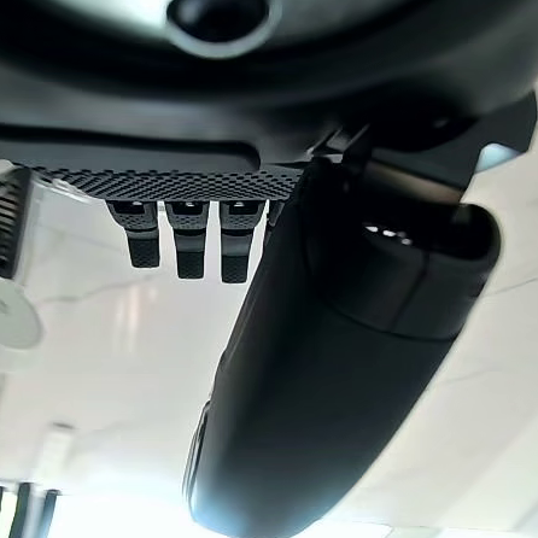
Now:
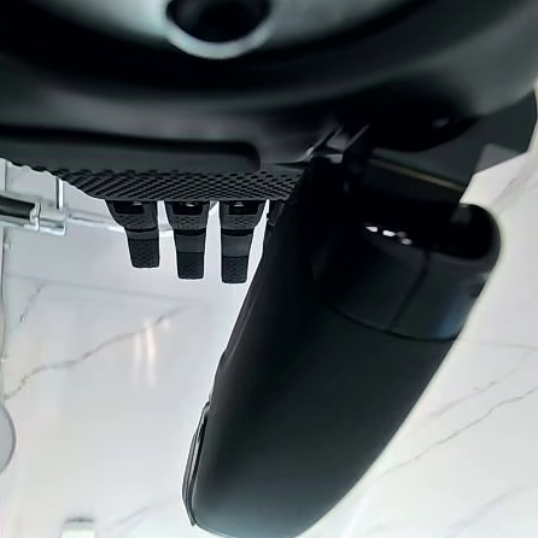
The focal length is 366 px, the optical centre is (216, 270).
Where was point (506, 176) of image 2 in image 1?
hidden
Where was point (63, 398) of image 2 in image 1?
[64, 326]
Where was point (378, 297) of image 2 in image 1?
on the gripper
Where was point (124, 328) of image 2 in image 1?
[118, 279]
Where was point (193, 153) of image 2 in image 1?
on the gripper
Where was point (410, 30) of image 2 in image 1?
on the gripper
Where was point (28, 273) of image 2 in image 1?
[53, 226]
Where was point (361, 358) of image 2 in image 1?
on the gripper
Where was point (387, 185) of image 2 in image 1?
on the gripper
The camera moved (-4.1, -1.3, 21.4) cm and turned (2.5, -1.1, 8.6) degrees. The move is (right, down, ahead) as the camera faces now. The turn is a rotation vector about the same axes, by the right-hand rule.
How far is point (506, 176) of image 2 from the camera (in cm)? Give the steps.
Same point in image 1: hidden, so can't triangulate
Estimated depth ≈ 68.5 cm
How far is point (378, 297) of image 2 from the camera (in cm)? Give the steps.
Same point in image 1: it moves with the camera, so can't triangulate
Estimated depth ≈ 5.5 cm
